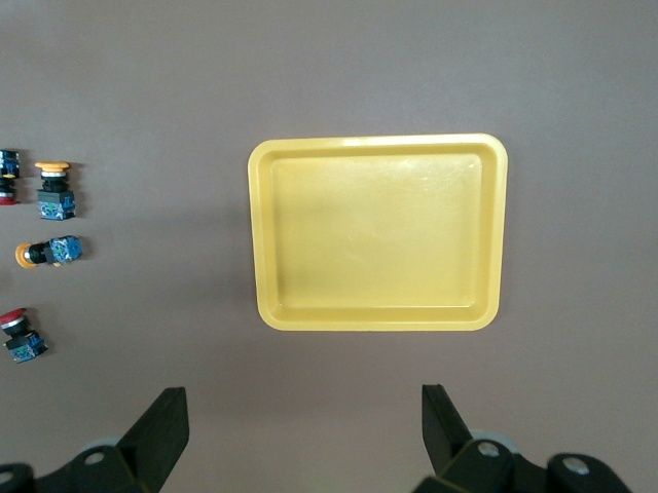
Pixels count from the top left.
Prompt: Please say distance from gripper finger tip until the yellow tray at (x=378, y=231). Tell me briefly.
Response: My estimate: 0.406 meters.

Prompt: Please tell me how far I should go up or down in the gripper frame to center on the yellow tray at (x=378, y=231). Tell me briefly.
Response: You'd move 0.037 meters up.

